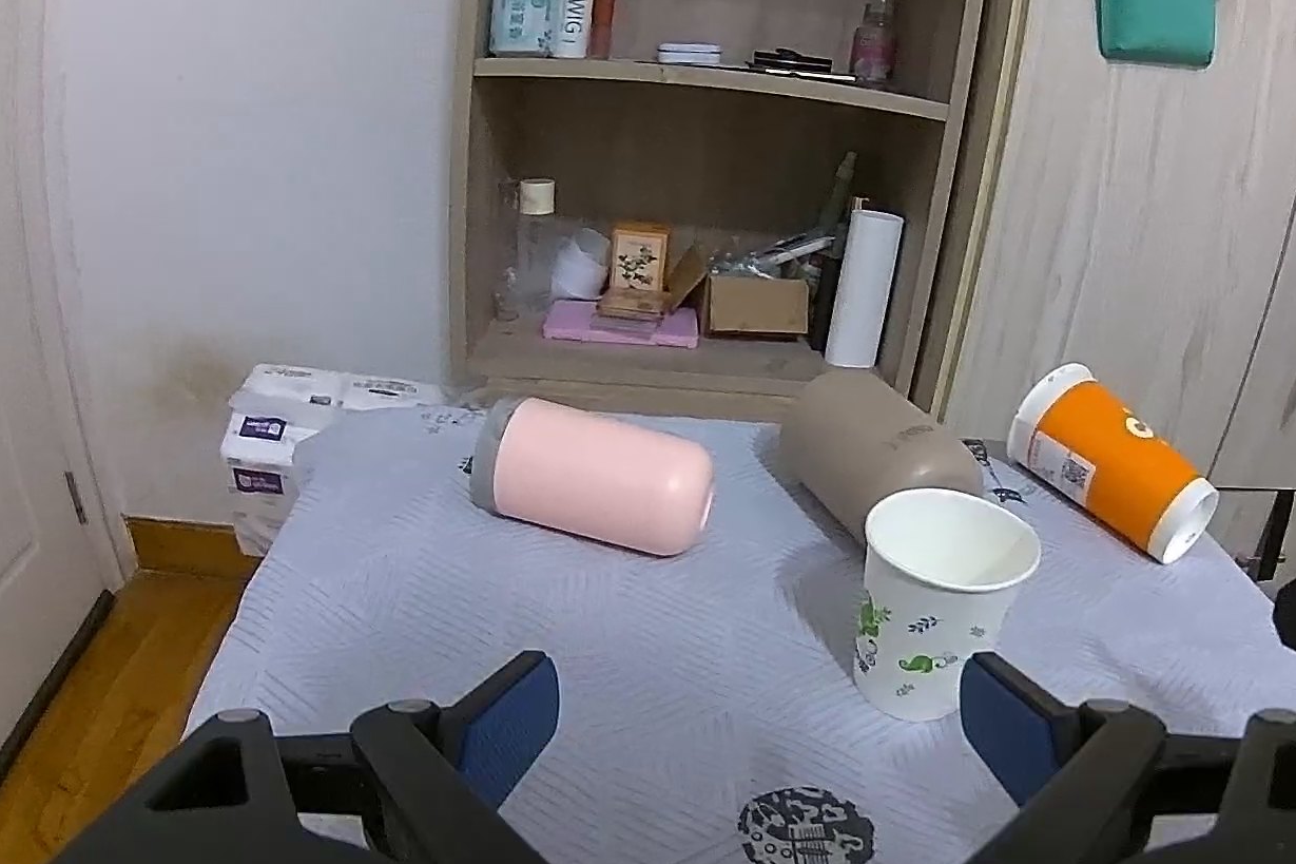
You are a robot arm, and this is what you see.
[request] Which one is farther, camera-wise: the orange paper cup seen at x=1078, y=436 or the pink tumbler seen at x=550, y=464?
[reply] the orange paper cup
